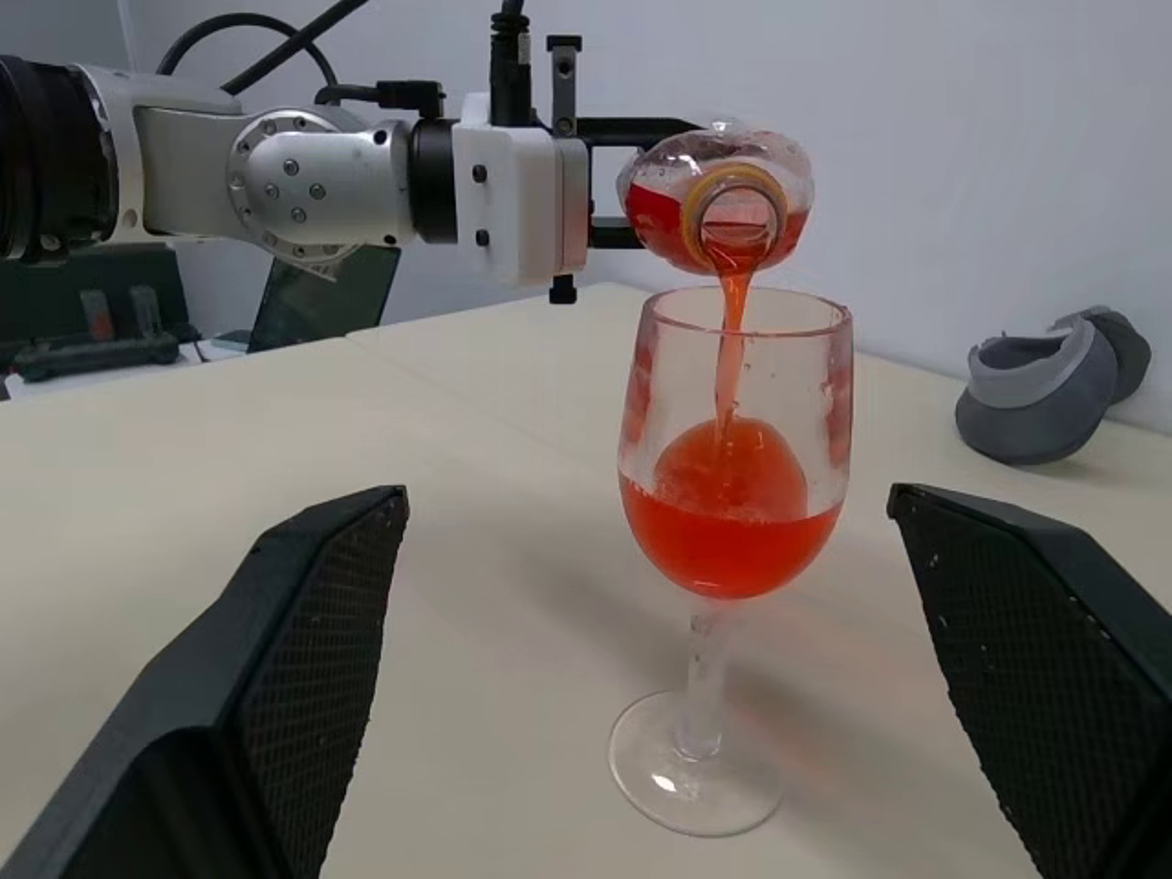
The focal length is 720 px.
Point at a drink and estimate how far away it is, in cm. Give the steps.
Location: (722, 522)
Endpoints: (672, 443), (784, 583)
Size in pixels = sqrt((784 - 672)**2 + (583 - 443)**2) = 179 px
Physical size ~ 5.5 cm
Distance from the camera = focal length * physical size / size in pixels = 720 * 5.5 / 179 = 22.1 cm
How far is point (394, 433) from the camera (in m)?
0.521
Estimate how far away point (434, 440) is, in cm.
51.4
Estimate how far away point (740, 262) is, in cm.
22.2
